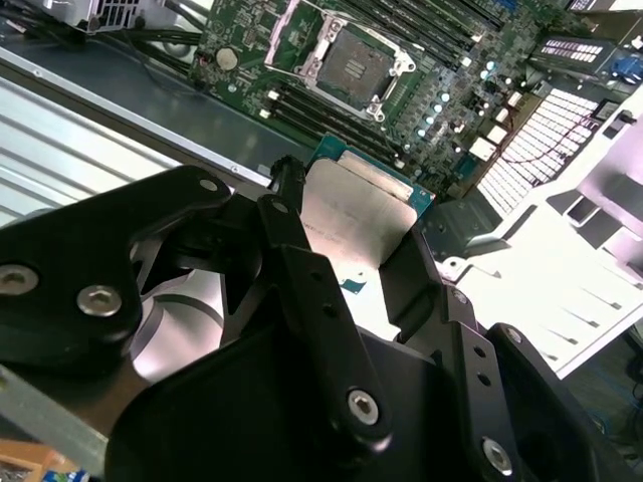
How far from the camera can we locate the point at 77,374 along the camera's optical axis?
0.197 ft

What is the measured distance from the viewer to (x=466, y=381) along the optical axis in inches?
3.26

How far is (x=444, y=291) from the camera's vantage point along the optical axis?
0.122 meters

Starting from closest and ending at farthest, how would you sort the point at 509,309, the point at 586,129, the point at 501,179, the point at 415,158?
the point at 586,129 → the point at 501,179 → the point at 415,158 → the point at 509,309

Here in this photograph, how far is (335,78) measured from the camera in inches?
15.42

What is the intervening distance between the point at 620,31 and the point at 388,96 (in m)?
0.186

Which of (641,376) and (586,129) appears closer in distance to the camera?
(586,129)

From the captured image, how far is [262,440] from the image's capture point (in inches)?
2.40

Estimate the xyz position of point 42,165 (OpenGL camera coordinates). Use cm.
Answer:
(-32.9, 8.6, -46.7)

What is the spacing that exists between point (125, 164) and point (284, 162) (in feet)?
1.276

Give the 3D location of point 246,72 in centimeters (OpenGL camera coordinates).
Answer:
(-7.3, 16.3, -39.2)

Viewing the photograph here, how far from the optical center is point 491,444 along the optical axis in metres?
0.070

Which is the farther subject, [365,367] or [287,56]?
[287,56]

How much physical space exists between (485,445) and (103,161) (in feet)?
1.648

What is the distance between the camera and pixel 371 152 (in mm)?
429

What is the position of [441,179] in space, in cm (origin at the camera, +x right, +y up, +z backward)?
(13.6, 6.6, -44.6)

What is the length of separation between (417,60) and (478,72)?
0.203ft

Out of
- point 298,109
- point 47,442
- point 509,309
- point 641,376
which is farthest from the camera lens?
point 641,376

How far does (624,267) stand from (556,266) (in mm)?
86

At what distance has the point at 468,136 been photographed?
1.373 ft

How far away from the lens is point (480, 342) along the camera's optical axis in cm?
9.8

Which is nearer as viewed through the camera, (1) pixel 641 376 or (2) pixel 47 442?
(2) pixel 47 442

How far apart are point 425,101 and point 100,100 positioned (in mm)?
292
